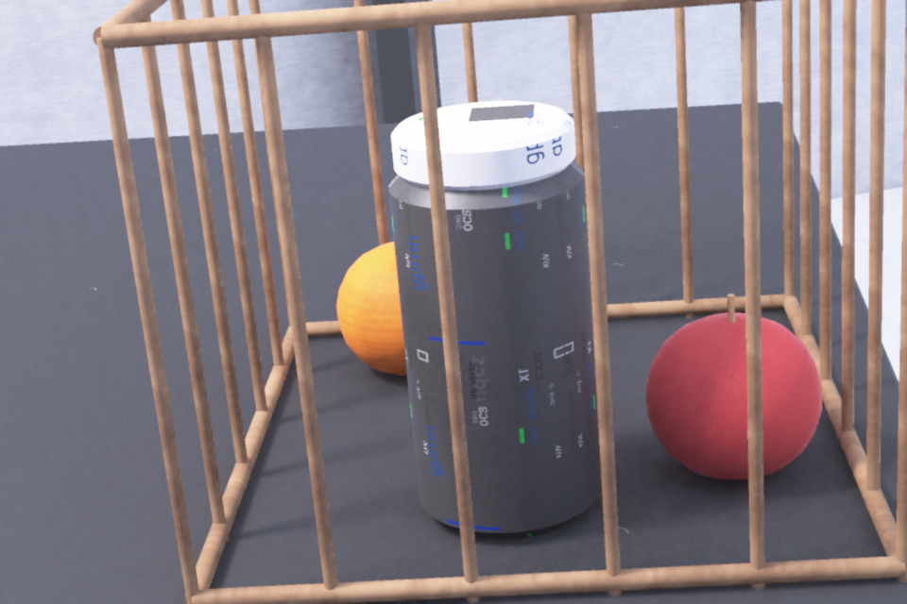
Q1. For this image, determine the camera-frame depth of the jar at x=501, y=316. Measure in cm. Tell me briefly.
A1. The jar at x=501, y=316 sits 52.2 centimetres from the camera.

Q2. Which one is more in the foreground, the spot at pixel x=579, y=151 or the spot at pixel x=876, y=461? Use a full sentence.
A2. From the camera's viewpoint, the closer of the spot at pixel x=579, y=151 and the spot at pixel x=876, y=461 is the spot at pixel x=876, y=461.

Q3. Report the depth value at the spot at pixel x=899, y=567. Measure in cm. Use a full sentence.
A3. In this image, the depth of the spot at pixel x=899, y=567 is roughly 50.8 centimetres.

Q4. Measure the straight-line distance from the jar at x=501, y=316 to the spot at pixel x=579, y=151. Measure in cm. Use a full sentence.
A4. The actual distance between the jar at x=501, y=316 and the spot at pixel x=579, y=151 is close to 20.9 centimetres.

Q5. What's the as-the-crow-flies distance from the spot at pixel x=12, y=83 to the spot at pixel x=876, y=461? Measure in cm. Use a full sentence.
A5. From the spot at pixel x=12, y=83 to the spot at pixel x=876, y=461 it is 297.5 centimetres.

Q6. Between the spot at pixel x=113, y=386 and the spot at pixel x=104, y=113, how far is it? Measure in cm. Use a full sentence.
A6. Measured point to point, the spot at pixel x=104, y=113 and the spot at pixel x=113, y=386 are 273.6 centimetres apart.

